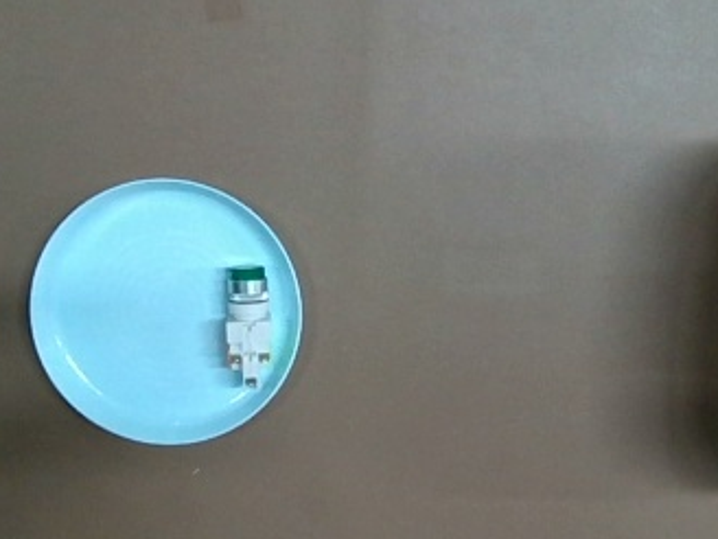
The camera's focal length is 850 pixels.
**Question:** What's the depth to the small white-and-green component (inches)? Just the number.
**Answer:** 22.2

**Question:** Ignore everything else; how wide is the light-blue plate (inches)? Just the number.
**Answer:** 7.4

